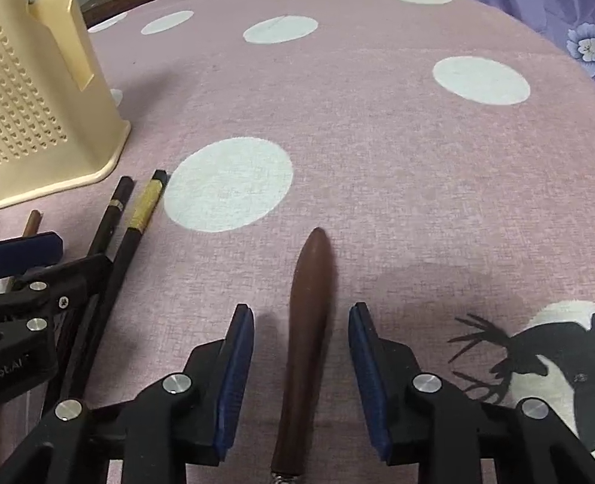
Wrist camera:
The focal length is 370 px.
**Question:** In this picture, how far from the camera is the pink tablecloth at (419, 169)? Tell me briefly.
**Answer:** About 17.3 centimeters.

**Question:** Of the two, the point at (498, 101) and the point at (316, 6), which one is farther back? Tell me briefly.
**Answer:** Looks like the point at (316, 6).

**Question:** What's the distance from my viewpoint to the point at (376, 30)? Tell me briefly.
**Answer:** About 27.5 centimeters from the camera.

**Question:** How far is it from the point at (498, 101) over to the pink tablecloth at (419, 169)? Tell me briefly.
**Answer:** That's roughly 8.9 centimeters.

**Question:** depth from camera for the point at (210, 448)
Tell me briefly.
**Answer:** It's 6.4 centimeters away.

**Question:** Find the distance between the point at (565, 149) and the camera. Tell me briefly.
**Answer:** 16.6 centimeters.

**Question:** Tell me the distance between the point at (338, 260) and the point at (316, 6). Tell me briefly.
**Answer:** About 31.2 centimeters, straight-line.

